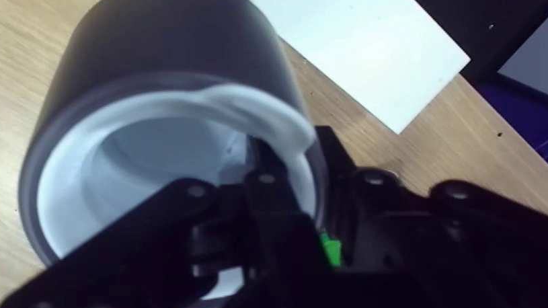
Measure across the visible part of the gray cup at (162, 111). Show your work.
True size ≈ 7.5 cm
Opposite edges: (35, 131), (298, 91)
Size in the image = √((298 − 35)² + (131 − 91)²) = 266 px
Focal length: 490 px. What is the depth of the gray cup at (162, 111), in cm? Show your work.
Depth = focal length × true size / size in the image = 490 × 7.5 / 266 = 13.8 cm
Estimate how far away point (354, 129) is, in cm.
44.1
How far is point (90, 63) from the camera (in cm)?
14.3
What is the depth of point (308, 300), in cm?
7.7
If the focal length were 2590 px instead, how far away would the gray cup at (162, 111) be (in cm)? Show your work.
Depth = focal length × true size / size in the image = 2590 × 7.5 / 266 = 73.0 cm
